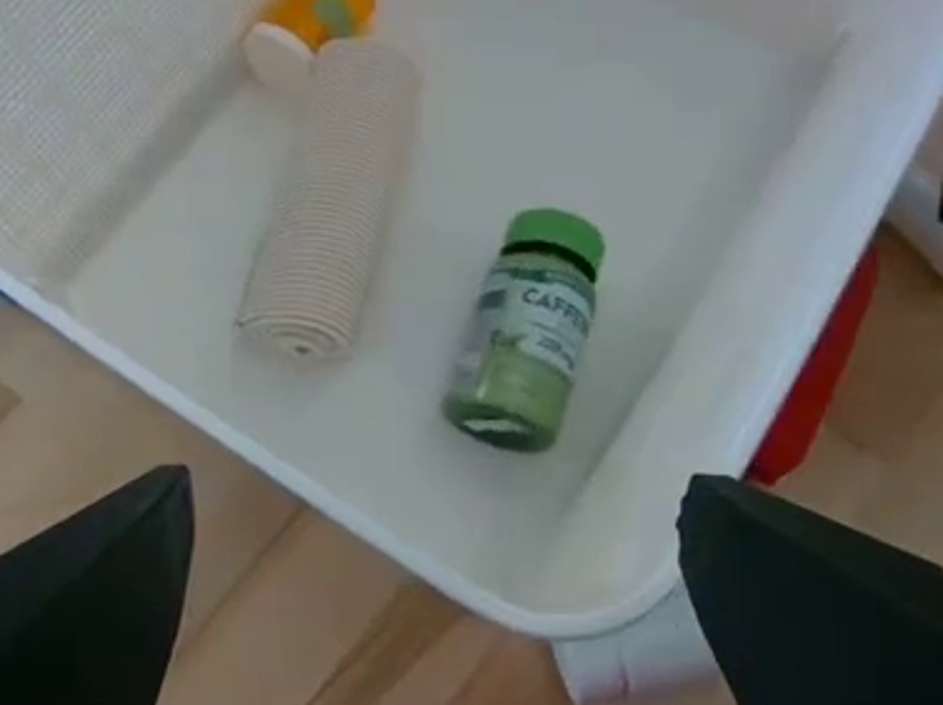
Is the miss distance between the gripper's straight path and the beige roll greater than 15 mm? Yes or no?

yes

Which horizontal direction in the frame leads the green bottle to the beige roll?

left

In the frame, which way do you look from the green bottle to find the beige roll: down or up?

up

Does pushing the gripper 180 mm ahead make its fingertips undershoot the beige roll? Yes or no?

yes

